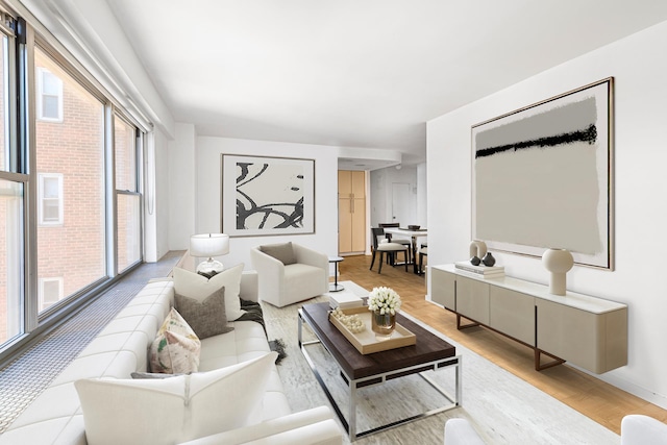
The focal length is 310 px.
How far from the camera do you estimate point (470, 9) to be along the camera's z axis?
179 centimetres

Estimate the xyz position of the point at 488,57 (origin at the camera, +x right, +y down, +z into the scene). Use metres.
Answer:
(1.20, -1.28, 2.38)

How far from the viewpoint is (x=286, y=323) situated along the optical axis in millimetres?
3320

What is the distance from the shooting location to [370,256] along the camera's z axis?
25.8 feet

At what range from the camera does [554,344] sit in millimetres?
2203

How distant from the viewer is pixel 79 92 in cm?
208

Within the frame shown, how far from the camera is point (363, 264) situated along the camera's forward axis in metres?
6.85

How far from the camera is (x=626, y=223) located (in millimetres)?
2125

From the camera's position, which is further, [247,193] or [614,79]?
[247,193]

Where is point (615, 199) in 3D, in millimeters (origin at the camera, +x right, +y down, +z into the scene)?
(2003, -163, 2180)

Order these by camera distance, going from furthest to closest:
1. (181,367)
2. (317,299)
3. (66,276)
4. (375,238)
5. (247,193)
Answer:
(375,238) → (247,193) → (317,299) → (66,276) → (181,367)

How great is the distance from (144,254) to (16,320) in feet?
7.21

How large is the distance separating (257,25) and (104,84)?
114cm

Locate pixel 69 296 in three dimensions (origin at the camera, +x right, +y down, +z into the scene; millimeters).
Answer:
(-1626, 455, 1888)

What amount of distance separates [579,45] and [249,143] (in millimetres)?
4383

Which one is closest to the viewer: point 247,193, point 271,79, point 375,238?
point 271,79

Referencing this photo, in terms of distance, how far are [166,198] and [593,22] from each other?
15.1 feet

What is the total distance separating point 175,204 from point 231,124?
54.9 inches

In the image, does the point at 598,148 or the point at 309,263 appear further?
the point at 309,263

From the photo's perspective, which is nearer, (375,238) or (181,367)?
(181,367)

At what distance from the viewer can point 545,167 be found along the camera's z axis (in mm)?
2609

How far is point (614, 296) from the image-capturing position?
7.20ft

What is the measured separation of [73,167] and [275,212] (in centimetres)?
348
